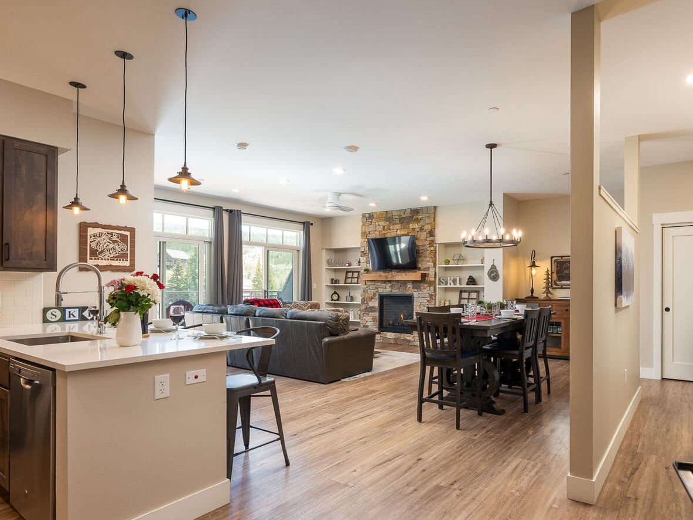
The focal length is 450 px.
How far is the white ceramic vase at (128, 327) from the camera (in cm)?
235.0
